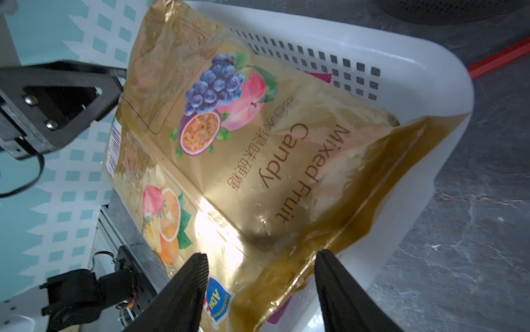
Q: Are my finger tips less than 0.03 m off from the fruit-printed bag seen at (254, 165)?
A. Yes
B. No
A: B
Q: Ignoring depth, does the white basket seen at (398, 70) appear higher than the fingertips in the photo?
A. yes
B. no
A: A
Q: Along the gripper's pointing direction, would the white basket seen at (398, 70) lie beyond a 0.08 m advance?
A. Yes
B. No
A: B
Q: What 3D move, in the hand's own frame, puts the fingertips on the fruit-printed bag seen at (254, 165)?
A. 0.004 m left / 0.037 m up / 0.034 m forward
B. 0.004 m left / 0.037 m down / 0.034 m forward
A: A
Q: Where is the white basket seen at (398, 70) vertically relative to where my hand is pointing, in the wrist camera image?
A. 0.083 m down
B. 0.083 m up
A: B
